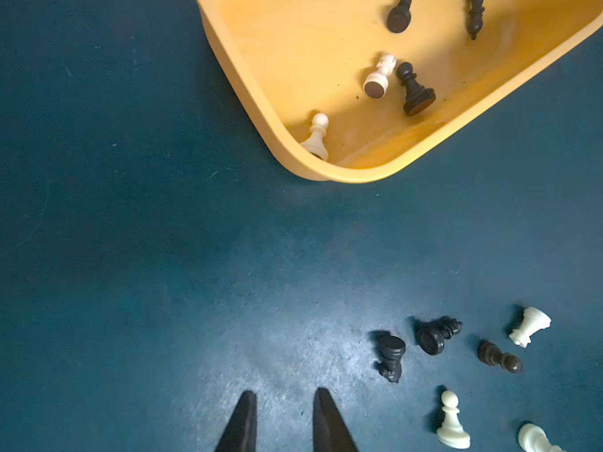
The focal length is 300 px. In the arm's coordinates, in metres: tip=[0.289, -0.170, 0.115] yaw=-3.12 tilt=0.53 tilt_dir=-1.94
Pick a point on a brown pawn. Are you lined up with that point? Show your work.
Brown pawn: at (490, 354)
Where the gripper would land: (250, 329)
Gap right in the image ~ 0.179 m
Gap up in the image ~ -0.026 m
Image right, in the arm's axes = (cos(yaw), sin(yaw)) = (cos(-3.12), sin(-3.12)) = (-1.000, -0.022)
Image up, in the arm's axes = (-sin(yaw), cos(yaw)) = (0.022, -1.000)
Move = gap right * image right + gap up * image up = 0.179 * (-1.000, -0.022) + (-0.026) * (0.022, -1.000) = (-0.180, 0.022) m
Target = tip + move = (0.289, -0.170) + (-0.180, 0.022) = (0.109, -0.148) m
Length of the move = sqrt((-0.180)**2 + 0.022**2) = 0.181 m
Lined up (within 0.02 m)? 0.181 >= 0.02, so no
